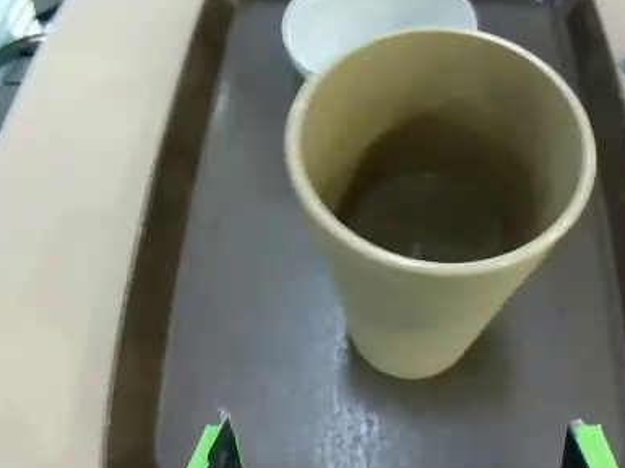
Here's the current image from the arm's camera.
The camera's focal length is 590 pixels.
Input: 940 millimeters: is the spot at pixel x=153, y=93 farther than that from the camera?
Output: No.
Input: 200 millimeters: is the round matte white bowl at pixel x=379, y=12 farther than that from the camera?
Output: Yes.
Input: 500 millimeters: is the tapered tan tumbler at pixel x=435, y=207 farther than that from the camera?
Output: No.
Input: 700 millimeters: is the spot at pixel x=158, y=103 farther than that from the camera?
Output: No.
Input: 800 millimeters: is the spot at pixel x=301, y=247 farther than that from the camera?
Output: No.
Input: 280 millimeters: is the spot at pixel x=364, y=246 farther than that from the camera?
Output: No.
